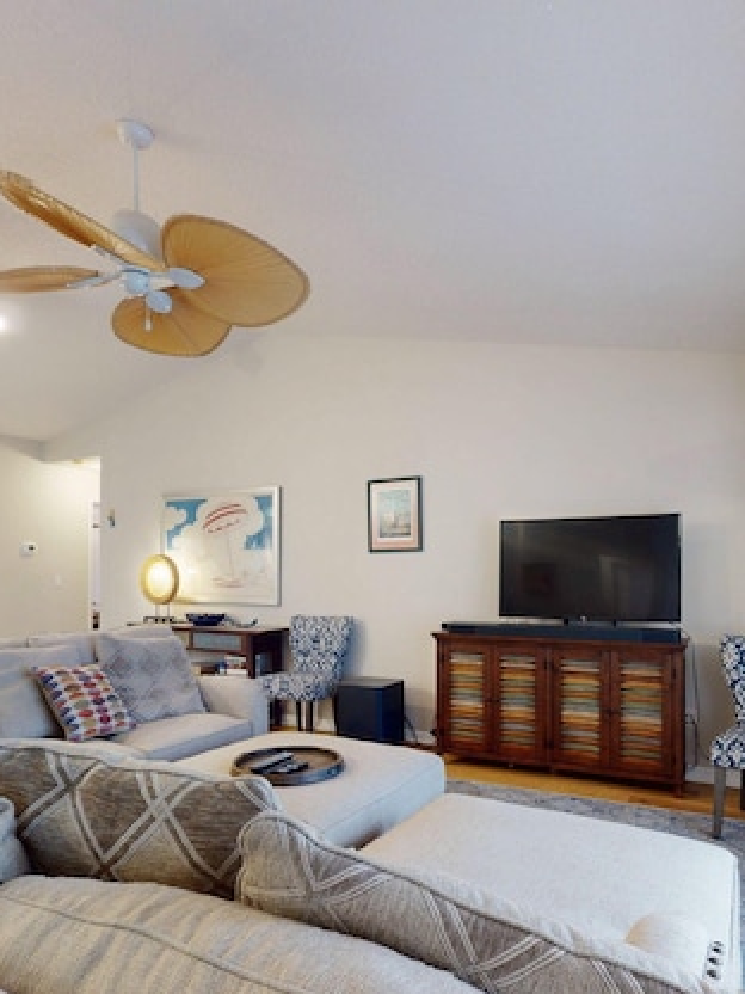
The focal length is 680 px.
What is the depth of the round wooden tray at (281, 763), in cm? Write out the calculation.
Opposite edges: (232, 766), (344, 766)
Physical size ≈ 37.8 cm
Apparent size = 344 - 232 = 112 px
Distance = focal length * physical size / apparent size = 680 * 37.8 / 112 = 229.5 cm
